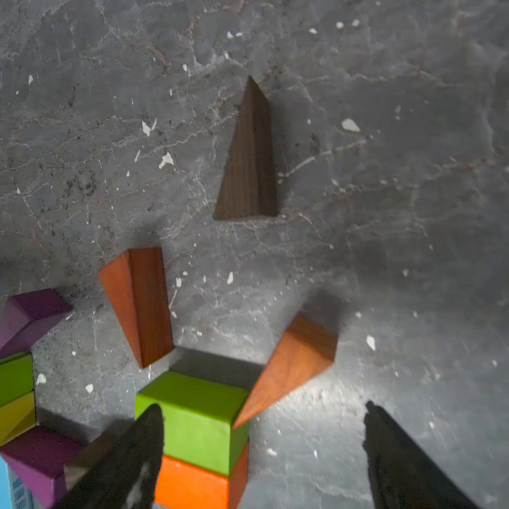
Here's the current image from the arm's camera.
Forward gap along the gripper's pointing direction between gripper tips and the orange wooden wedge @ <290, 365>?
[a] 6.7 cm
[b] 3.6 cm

b

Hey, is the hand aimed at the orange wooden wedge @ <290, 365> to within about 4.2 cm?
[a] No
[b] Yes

b

